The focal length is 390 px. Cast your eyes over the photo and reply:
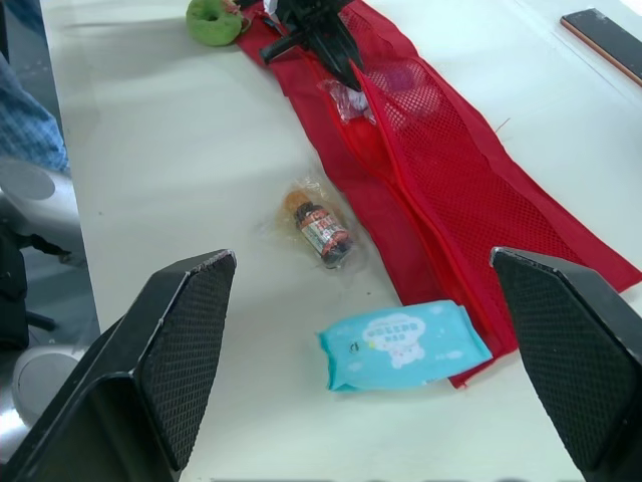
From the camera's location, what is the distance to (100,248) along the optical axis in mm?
280

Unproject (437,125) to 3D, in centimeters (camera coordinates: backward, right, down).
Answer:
(-36.7, 10.7, -10.7)

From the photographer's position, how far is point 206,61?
398 millimetres

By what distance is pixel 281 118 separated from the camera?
36.6cm

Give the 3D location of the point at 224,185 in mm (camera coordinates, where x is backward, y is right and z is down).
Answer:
(-321, -82, -44)

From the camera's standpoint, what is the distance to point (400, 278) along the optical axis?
0.946 feet

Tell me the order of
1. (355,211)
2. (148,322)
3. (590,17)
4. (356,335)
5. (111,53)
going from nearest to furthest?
(148,322) → (356,335) → (355,211) → (111,53) → (590,17)

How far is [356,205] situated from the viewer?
31.5 cm

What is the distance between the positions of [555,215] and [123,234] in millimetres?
346

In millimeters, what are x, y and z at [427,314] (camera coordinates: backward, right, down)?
(-256, 68, 49)

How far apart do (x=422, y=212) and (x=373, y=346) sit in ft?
0.365

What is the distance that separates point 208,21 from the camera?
1.293 feet

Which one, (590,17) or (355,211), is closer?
(355,211)

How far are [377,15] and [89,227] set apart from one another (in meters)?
0.391

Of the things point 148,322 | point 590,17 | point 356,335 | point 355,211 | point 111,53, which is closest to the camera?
point 148,322

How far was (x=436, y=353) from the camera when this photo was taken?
0.805 feet

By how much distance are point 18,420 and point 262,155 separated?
0.936 ft

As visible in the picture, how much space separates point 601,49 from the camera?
48.9 cm

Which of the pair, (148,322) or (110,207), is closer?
(148,322)

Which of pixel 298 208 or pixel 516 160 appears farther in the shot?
pixel 516 160

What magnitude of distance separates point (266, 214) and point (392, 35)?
0.907ft

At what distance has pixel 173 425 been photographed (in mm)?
65

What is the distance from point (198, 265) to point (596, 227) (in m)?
0.365
